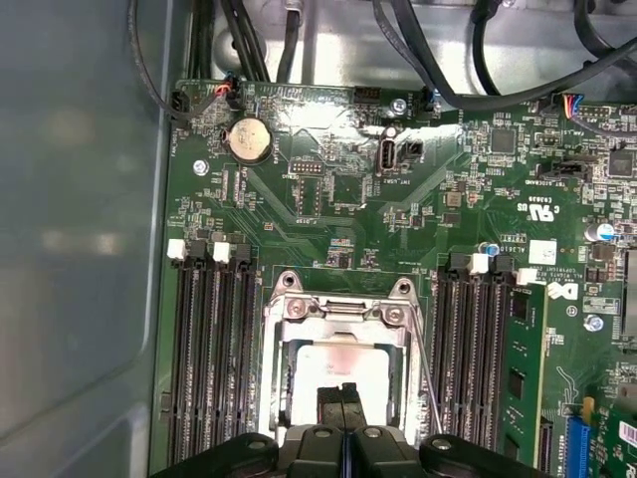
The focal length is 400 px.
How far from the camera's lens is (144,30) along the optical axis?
0.17m

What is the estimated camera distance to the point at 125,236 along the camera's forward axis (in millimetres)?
162

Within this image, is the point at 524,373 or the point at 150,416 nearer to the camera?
the point at 524,373

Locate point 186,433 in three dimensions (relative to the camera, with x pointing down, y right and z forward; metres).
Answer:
(0.092, -0.063, 0.189)

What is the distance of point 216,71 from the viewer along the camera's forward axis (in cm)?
21.0

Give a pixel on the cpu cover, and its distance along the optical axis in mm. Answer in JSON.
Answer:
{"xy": [332, 315], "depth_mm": 185}

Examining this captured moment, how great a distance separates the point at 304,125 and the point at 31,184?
0.390 feet

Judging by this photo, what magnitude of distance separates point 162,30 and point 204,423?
187 millimetres

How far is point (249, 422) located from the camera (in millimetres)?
189

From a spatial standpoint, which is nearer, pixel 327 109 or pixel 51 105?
pixel 51 105

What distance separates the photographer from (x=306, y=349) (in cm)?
18.2

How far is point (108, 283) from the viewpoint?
151 millimetres

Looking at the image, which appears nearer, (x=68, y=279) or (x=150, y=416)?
(x=68, y=279)

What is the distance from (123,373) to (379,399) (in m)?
0.11

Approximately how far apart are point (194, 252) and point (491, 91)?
0.538 feet

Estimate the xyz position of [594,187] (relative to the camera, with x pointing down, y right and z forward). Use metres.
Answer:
(-0.027, 0.135, 0.190)

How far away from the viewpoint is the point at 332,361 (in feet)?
0.60

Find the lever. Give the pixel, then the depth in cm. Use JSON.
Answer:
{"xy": [429, 383], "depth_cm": 18.7}

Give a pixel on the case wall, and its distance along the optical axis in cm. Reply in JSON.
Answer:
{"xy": [81, 219], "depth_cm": 13.1}

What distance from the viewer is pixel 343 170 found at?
192mm
